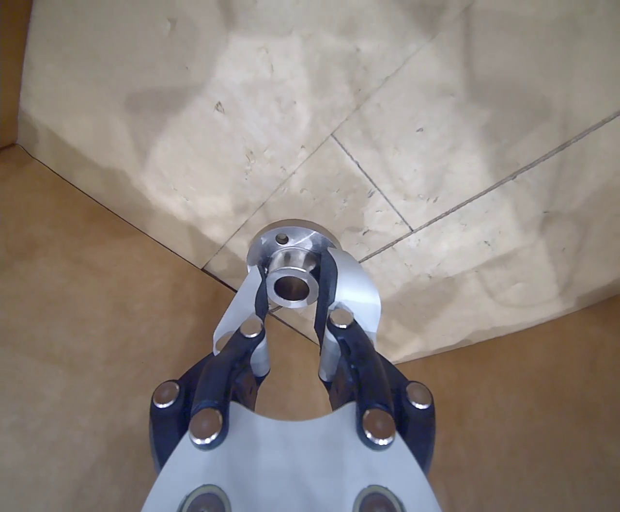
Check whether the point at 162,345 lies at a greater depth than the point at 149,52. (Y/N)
Y
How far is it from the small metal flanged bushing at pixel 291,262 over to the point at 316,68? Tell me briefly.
7.9cm or so.
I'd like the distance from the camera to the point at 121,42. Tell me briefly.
I'd say 7.8cm.
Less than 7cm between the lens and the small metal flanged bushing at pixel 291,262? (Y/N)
N
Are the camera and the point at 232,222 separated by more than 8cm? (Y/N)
Y
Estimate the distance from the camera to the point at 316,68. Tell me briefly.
7.9cm or so.
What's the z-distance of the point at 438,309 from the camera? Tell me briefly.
Looks like 15.2cm.
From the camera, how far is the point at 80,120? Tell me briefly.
Depth: 9.8cm.
